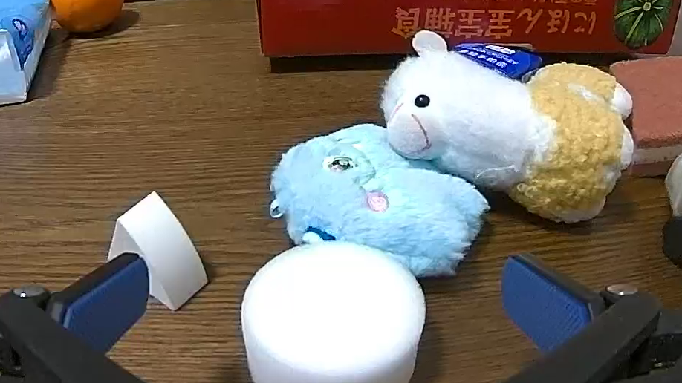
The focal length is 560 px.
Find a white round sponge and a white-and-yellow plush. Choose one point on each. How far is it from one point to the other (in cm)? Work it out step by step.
White round sponge: pixel (331, 318), depth ≈ 16.0 cm
White-and-yellow plush: pixel (550, 139), depth ≈ 21.8 cm
Gap across the image ≈ 10.5 cm
Depth gap = 21.8 - 16.0 = 5.8 cm
Distance = sqrt(gap across the image^2 + depth gap^2) = sqrt(10.5^2 + 5.8^2) = 12.0 cm
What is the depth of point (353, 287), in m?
0.171
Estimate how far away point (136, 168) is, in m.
0.280
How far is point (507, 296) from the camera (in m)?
0.132
